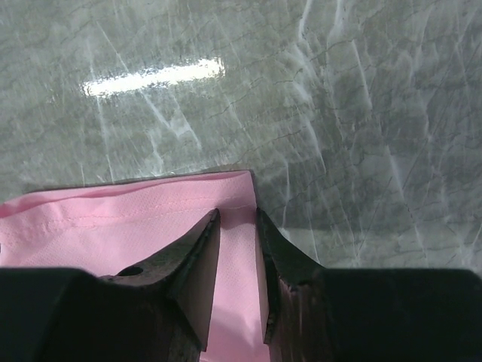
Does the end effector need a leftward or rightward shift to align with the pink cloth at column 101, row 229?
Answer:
Left.
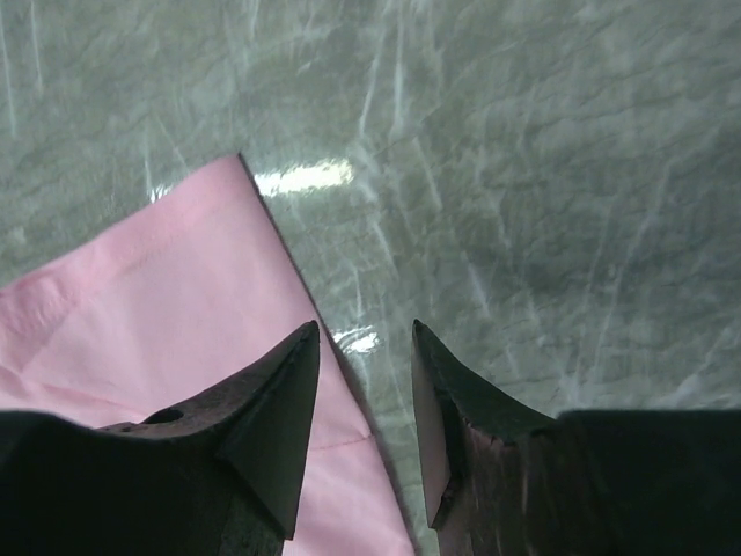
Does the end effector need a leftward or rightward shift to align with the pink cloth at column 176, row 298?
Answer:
Left.
